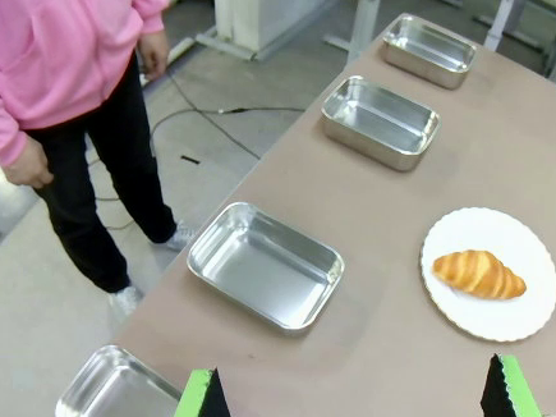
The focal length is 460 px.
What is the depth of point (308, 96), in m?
2.076
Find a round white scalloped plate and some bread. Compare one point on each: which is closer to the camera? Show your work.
Round white scalloped plate: pixel (494, 232), depth ≈ 69.9 cm
Bread: pixel (474, 271), depth ≈ 62.5 cm
Comparison: 62.5 < 69.9
Closer to the camera: bread
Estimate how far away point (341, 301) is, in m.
0.630
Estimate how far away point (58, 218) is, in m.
1.056
